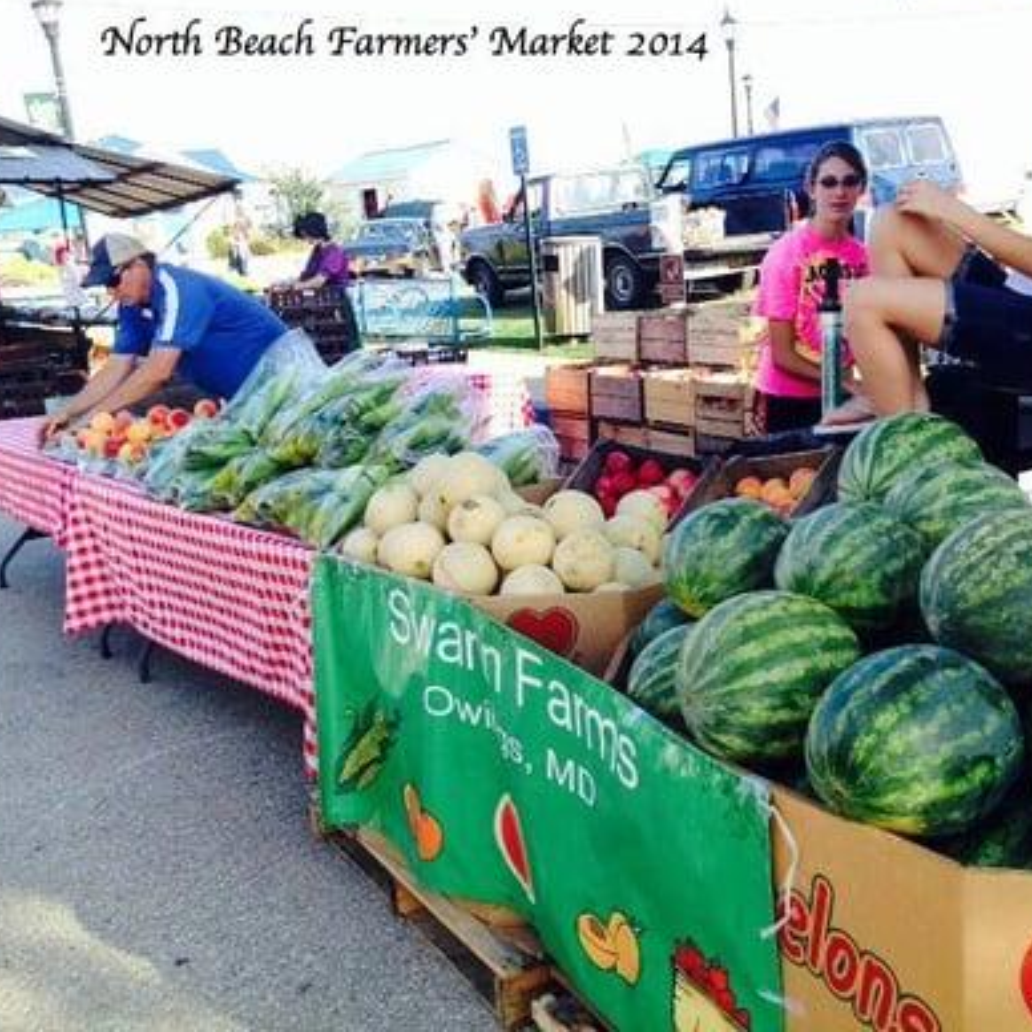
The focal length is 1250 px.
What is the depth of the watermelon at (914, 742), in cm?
180.0
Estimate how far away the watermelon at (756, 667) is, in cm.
204.7
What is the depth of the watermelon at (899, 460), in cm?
260.1
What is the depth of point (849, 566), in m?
2.188
